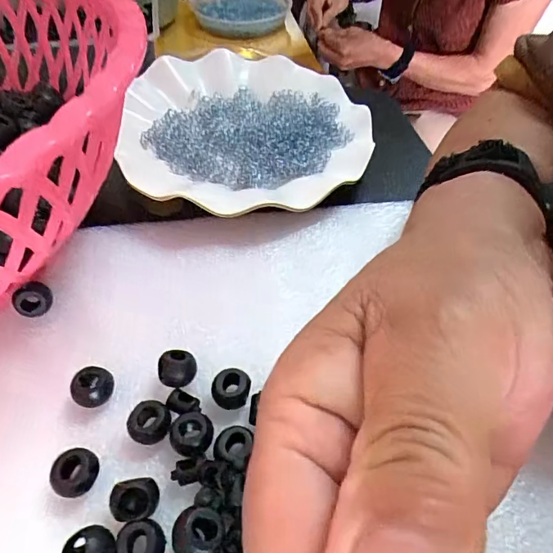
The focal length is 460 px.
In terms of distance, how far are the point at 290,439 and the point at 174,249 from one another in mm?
191

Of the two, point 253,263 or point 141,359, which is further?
point 253,263

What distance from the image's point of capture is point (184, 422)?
191 mm

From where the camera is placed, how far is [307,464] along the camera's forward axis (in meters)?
0.09

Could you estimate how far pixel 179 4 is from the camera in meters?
1.00

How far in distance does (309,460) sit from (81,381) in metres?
0.14

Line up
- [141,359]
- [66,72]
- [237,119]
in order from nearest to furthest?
[141,359], [66,72], [237,119]

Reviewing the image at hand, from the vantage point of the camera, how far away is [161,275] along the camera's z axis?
0.26 m

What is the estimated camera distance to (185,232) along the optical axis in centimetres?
27.6

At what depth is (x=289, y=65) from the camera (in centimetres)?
37.2

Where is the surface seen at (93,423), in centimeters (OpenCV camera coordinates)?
(-8.1, 6.5, 20.3)

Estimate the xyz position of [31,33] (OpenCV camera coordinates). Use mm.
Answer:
(-161, -160, 303)

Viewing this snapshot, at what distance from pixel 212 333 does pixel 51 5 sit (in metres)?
0.23

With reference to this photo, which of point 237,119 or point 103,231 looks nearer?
point 103,231

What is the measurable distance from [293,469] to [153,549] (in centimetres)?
10.7

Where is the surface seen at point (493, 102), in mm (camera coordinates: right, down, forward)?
(121, -97, 256)

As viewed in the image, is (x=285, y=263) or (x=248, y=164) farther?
(x=248, y=164)

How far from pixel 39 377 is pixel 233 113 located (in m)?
0.23

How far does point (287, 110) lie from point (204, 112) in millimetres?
62

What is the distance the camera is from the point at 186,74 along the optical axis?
1.193 feet

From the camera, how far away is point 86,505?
0.18 metres

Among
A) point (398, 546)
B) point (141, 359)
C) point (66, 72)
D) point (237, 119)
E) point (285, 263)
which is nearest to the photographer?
point (398, 546)

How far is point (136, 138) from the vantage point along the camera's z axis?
0.30 m
